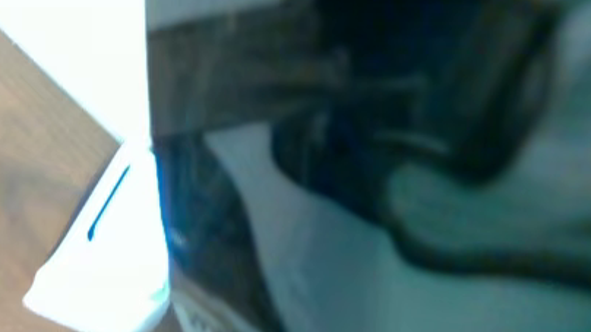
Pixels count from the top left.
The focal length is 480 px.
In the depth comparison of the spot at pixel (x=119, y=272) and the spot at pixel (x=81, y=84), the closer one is the spot at pixel (x=119, y=272).
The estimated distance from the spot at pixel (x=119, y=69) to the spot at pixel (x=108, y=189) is 0.115 m.
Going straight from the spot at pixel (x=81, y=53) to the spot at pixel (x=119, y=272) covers 0.189 m.
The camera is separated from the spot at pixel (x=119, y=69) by 0.395 m.
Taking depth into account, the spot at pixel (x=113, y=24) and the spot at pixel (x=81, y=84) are 0.089 m apart.
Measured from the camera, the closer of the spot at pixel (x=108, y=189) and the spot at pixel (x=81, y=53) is the spot at pixel (x=108, y=189).
